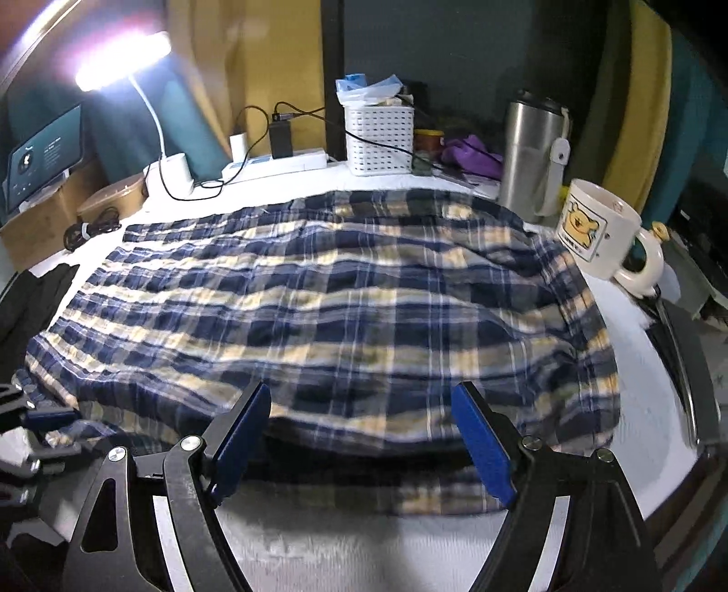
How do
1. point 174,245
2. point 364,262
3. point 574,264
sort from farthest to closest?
point 174,245 → point 364,262 → point 574,264

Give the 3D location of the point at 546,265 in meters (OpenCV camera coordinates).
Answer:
(0.113, -0.028, 0.143)

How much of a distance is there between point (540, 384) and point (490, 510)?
0.230 ft

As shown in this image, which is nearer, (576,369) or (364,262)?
(576,369)

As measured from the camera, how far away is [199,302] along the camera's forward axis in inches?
7.61

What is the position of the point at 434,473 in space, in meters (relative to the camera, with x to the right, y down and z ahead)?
(0.035, 0.079, 0.117)

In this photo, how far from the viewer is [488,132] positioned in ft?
1.426

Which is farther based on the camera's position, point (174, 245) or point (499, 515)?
point (174, 245)

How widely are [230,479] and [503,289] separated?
16.2cm

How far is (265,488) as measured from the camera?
0.382ft

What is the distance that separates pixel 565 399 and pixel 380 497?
10.7 centimetres

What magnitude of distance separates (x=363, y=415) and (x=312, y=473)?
4.0cm

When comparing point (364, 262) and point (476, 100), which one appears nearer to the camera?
point (364, 262)

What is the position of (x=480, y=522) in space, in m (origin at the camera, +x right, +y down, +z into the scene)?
(0.059, 0.105, 0.101)

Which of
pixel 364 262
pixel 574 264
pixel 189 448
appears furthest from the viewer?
pixel 364 262

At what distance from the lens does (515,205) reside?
11.65 inches

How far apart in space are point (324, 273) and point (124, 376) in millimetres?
154

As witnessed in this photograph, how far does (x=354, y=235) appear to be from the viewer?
0.210 m

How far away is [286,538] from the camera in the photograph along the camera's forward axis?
0.324ft

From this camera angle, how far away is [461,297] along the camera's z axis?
0.166 m

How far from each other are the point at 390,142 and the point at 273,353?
360 mm

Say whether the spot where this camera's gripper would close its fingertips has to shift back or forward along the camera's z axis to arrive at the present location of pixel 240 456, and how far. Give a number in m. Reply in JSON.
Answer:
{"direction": "back", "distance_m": 0.053}

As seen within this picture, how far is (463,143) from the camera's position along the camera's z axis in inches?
14.22

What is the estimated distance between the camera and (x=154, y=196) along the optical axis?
392 mm

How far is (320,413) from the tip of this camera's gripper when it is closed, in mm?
27

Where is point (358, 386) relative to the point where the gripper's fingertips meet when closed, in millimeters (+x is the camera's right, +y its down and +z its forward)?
(-3, 2, 12)

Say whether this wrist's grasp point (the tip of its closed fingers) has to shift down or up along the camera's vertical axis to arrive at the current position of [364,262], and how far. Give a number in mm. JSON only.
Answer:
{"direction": "up", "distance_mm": 71}
